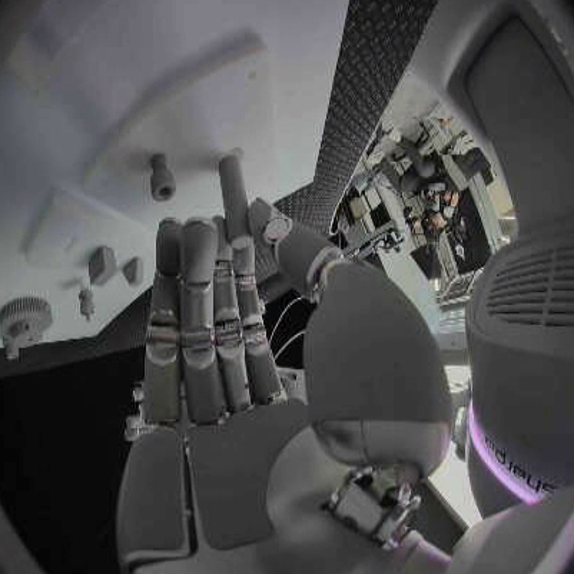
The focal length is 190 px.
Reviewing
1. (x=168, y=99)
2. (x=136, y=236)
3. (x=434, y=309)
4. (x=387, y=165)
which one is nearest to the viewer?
(x=168, y=99)

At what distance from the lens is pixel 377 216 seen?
4.828ft

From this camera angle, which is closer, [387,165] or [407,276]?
[387,165]

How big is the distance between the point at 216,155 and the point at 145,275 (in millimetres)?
147

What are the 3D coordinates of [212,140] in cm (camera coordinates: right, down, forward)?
(-4.5, -7.1, 9.8)

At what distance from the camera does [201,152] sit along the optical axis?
0.10 m

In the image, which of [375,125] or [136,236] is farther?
[375,125]

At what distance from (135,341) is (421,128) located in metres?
2.91

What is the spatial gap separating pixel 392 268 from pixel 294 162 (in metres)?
3.71

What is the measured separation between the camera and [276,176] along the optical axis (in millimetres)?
178

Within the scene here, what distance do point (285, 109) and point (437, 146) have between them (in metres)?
2.66

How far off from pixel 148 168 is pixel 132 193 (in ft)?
0.07

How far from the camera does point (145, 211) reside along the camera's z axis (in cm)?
11.0

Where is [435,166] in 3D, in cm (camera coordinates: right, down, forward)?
(175.5, -113.9, 169.5)

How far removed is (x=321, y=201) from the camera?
313mm

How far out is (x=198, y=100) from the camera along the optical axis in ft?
0.23

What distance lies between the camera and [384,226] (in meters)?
1.24

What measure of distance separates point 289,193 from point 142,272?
7.03 inches

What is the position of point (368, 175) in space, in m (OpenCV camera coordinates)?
(0.603, -0.661, 1.254)

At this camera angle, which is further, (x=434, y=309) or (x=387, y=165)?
(x=434, y=309)

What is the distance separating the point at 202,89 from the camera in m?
0.07

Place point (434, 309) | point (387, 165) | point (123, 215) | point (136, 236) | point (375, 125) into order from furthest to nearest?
point (434, 309) > point (387, 165) > point (375, 125) > point (136, 236) > point (123, 215)

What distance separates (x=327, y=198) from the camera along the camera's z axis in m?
0.31
